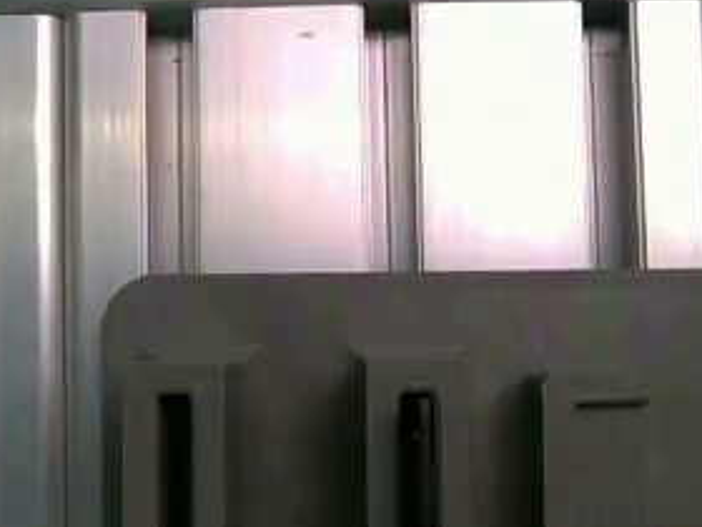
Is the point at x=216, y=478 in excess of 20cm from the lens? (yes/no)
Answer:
No.
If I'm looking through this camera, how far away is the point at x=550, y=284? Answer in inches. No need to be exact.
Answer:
7in.
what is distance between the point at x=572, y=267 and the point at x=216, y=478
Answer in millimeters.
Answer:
73mm.
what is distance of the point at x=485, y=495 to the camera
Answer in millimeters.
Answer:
168mm.
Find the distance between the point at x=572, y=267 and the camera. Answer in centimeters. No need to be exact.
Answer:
18cm.
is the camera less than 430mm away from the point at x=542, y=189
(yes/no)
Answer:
Yes.
